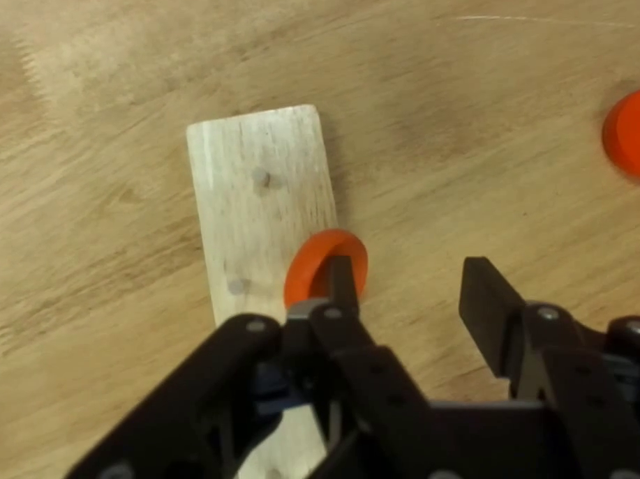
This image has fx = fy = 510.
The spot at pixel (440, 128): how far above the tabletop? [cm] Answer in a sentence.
Relative to the tabletop, the height of the spot at pixel (440, 128) is 0.0 cm.

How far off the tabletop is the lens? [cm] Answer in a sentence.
The camera is 21.4 cm above the tabletop.

